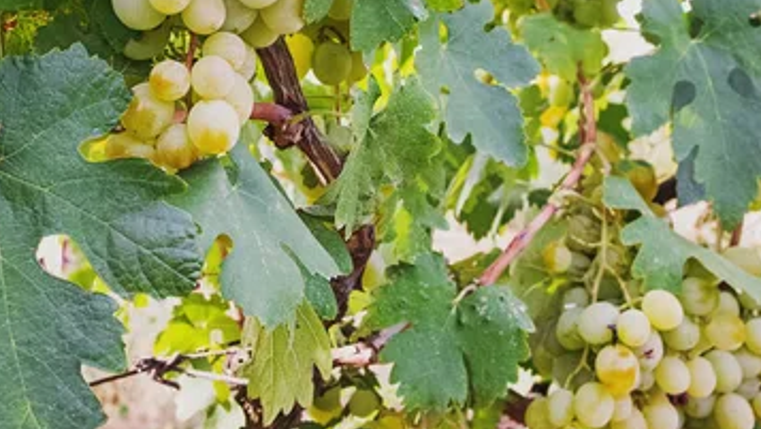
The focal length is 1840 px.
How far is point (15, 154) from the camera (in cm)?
67.0
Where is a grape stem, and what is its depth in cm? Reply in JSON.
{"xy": [557, 193], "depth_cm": 95.0}
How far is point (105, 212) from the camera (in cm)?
66.0
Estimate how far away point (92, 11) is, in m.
0.72
